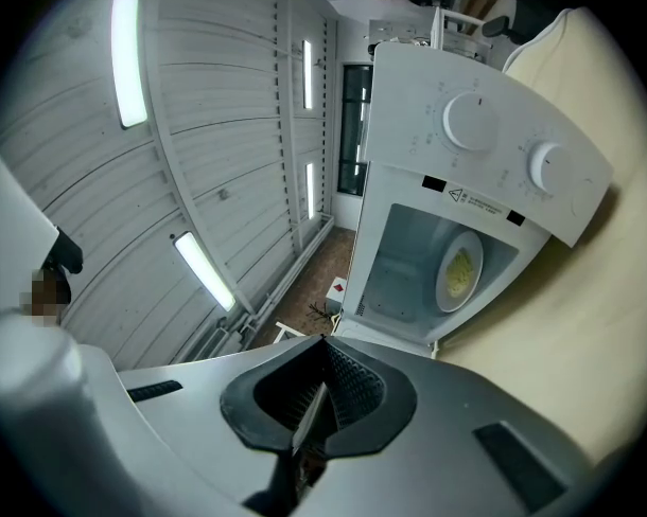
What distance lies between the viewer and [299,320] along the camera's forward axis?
2735mm

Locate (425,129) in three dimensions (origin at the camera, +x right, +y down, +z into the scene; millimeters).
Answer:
(72, -89, 81)

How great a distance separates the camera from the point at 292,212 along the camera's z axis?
3.289 metres

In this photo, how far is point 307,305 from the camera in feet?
9.631

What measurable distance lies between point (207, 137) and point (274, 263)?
95.70 inches

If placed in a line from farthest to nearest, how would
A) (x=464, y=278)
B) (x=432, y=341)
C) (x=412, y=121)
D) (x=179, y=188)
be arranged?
1. (x=179, y=188)
2. (x=432, y=341)
3. (x=464, y=278)
4. (x=412, y=121)

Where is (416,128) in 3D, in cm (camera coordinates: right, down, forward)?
(6.5, -9.1, 8.4)

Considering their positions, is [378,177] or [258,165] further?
[258,165]

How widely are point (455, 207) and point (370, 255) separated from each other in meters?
0.126

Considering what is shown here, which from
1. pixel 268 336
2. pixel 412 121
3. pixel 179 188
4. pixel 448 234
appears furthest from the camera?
pixel 268 336

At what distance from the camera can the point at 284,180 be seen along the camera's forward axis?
287.0cm

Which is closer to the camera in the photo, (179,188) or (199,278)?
(179,188)

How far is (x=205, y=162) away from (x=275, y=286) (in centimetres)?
235.6

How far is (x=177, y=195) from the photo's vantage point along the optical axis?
45.75 inches

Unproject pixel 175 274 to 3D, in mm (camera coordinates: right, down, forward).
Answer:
(-1675, 198, 1431)

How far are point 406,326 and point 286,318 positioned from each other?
2.736 m

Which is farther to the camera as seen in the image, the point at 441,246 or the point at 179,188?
the point at 179,188

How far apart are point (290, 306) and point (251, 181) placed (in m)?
2.258

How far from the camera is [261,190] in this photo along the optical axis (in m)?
2.420

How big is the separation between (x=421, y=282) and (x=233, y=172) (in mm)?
2415

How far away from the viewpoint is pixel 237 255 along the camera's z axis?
2.325 metres

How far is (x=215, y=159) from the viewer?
5.057ft

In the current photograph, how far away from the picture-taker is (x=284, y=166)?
2.724 meters
